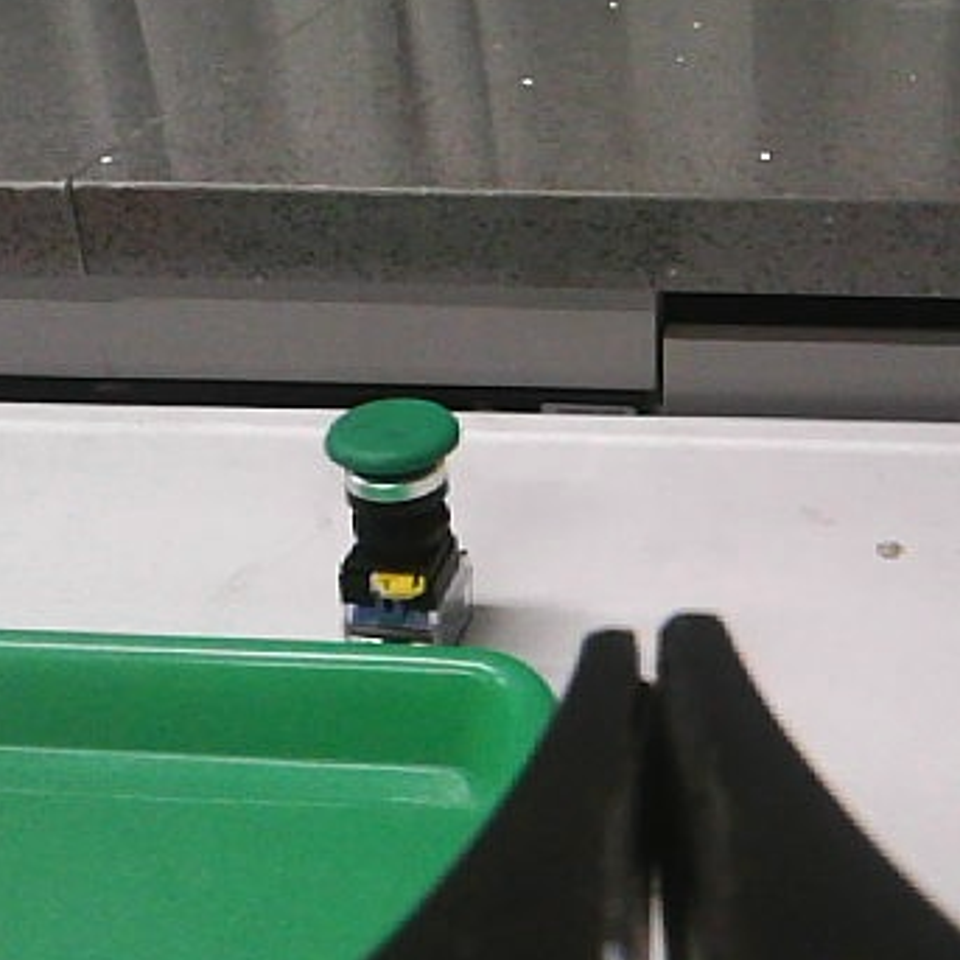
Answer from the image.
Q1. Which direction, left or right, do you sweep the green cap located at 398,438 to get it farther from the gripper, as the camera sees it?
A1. left

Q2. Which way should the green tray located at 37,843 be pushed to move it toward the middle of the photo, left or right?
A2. right

